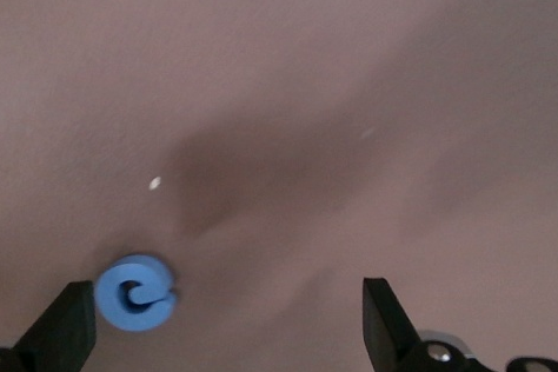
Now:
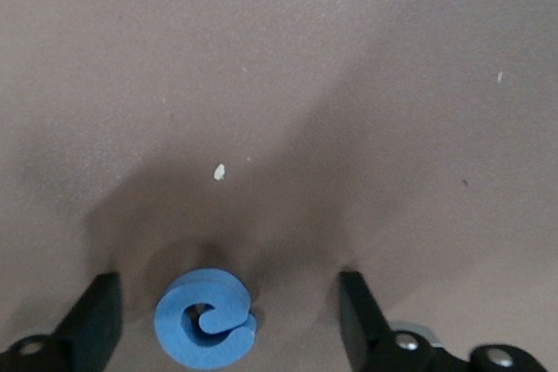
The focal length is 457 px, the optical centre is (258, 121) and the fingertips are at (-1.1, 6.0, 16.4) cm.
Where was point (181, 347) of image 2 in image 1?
[115, 312]
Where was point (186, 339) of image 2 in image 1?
[119, 307]
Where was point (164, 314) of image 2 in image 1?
[103, 286]
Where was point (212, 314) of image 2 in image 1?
[140, 289]
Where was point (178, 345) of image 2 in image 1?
[112, 310]
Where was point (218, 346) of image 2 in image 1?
[143, 314]
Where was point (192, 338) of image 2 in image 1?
[123, 306]
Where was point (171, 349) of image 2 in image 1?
[106, 313]
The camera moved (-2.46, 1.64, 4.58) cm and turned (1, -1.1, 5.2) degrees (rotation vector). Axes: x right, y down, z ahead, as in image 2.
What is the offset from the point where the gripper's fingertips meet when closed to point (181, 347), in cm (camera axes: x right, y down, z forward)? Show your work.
In image 1: (115, 312)
Lens distortion: small
Corrected for the turn = (115, 312) rotated by (-1, 1.1, -5.2) degrees = (142, 332)
Disparity in x = 142 − 181 = -39 px
Pixels from centre = 142 − 258 = -116 px
Depth = (focal length × move right − pixels from centre × move ahead) / disparity = (457 × (-2.46) − (-116) × 4.58) / (-39) = (-1124.22 − (-531.28)) / (-39) = -592.94 / (-39) = 15.2 cm
Right of the camera = (x − centre x) × depth / focal length = (181 − 258) × 15.2 / 457 = -2.6 cm
Down from the camera = (y − centre y) × depth / focal length = (347 − 121) × 15.2 / 457 = 7.5 cm
Offset = (right, down, depth) − fingertips = (-2.6, 7.5, 15.2) − (-1.1, 6.0, 16.4) = (-1.5, 1.5, -1.2) cm
Between the fingers? maybe
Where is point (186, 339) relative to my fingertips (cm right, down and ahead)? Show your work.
In image 1: (119, 307)
Lens distortion: small
Corrected for the turn = (119, 307) rotated by (-1, 1.1, -5.2) degrees = (145, 327)
Disparity in x = 145 − 186 = -41 px
Pixels from centre = 145 − 258 = -113 px
Depth = (focal length × move right − pixels from centre × move ahead) / disparity = (457 × (-2.46) − (-113) × 4.58) / (-41) = (-1124.22 − (-517.54)) / (-41) = -606.68 / (-41) = 14.8 cm
Right of the camera = (x − centre x) × depth / focal length = (186 − 258) × 14.8 / 457 = -2.3 cm
Down from the camera = (y − centre y) × depth / focal length = (339 − 121) × 14.8 / 457 = 7.1 cm
Offset = (right, down, depth) − fingertips = (-2.3, 7.1, 14.8) − (-1.1, 6.0, 16.4) = (-1.2, 1.1, -1.6) cm
Between the fingers? yes
